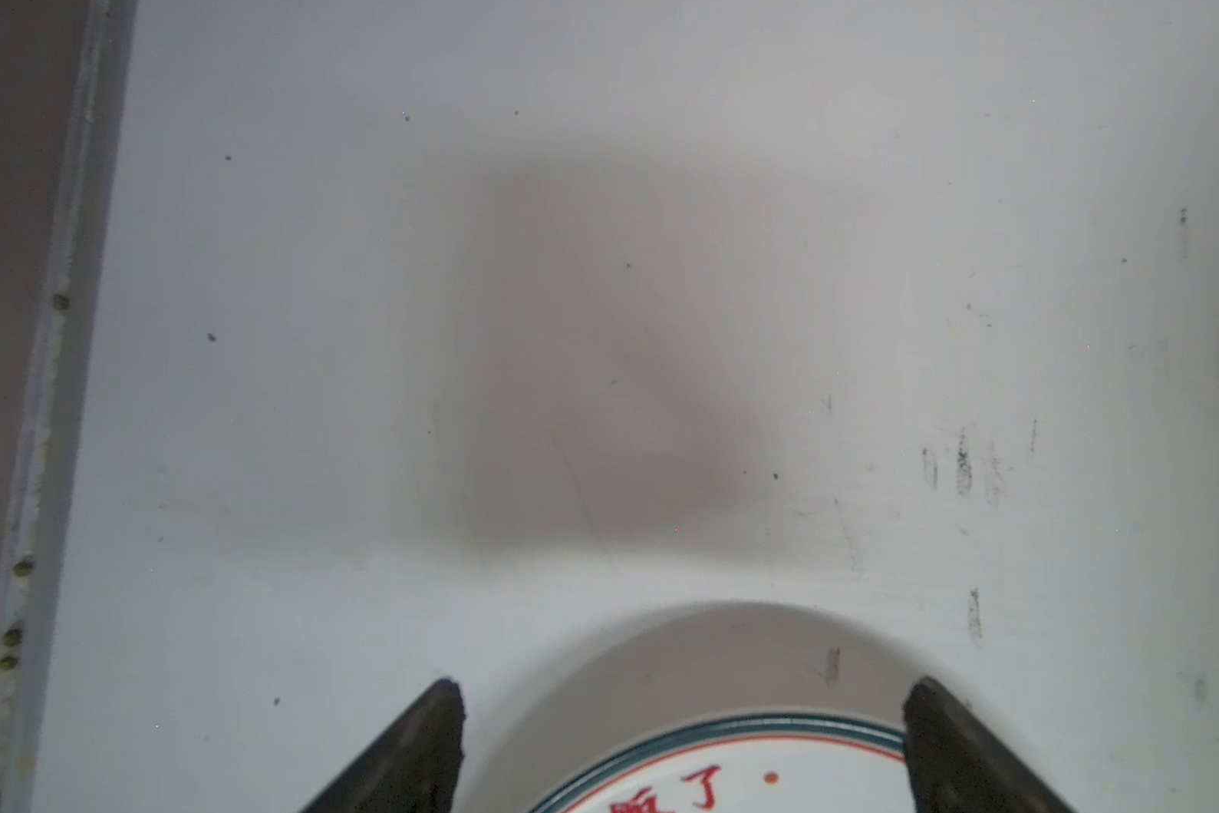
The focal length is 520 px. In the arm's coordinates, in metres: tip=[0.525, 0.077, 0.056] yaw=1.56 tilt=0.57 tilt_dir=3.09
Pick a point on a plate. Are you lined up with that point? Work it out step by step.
Plate: pixel (769, 794)
Spot straight below the gripper: (672, 633)
Gap right in the image ≈ 0.023 m
Gap up in the image ≈ -0.035 m
Image right, in the arm's axes = (cos(yaw), sin(yaw)) = (cos(1.56), sin(1.56)) = (0.011, 1.000)
Image up, in the arm's axes = (-sin(yaw), cos(yaw)) = (-1.000, 0.011)
Move = gap right × image right + gap up × image up = 0.023 × (0.011, 1.000) + (-0.035) × (-1.000, 0.011) = (0.035, 0.023) m
Goal = tip + move = (0.525, 0.077) + (0.035, 0.023) = (0.560, 0.100) m
Length of the move = √(0.035² + 0.023²) = 0.042 m
Lined up (within 0.02 m)? 0.042 ≥ 0.02, so no
